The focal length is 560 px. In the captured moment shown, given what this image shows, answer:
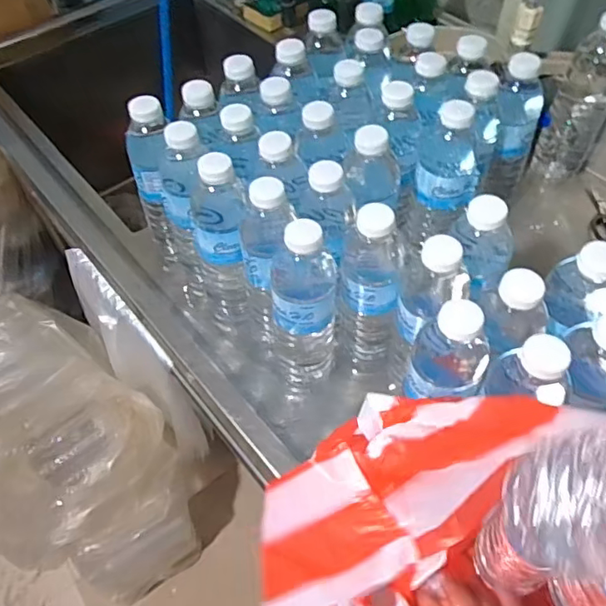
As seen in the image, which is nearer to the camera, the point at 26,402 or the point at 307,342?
the point at 307,342

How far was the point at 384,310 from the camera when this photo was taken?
52.5 centimetres

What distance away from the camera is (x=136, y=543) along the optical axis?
1.083 meters

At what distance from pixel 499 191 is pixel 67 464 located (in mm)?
1110

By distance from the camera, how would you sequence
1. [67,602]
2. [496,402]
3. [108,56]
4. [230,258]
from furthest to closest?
[67,602] > [108,56] > [230,258] > [496,402]

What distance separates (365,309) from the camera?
1.742 feet

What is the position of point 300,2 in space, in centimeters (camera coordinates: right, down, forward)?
(-0.4, -54.3, 100.4)

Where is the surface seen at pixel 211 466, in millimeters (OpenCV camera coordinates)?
(-212, 380, 1293)

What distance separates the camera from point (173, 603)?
122.3cm

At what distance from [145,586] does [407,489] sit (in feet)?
3.479

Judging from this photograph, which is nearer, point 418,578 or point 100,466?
point 418,578

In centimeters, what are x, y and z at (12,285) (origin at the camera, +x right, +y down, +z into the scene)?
(-67.6, -4.0, 129.7)

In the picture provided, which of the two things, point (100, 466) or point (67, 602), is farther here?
point (67, 602)

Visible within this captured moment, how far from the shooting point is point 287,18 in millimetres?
1011

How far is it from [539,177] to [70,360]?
1.007m

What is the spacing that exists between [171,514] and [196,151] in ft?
2.556

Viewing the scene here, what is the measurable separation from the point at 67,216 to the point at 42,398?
0.593m

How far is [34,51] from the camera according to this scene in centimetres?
101.9

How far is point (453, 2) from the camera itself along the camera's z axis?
96.0 centimetres

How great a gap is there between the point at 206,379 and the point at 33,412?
0.759 meters

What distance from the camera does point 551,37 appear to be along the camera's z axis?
0.783 m

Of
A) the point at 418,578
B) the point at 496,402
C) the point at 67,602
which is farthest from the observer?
the point at 67,602

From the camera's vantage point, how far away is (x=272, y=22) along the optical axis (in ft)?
3.343
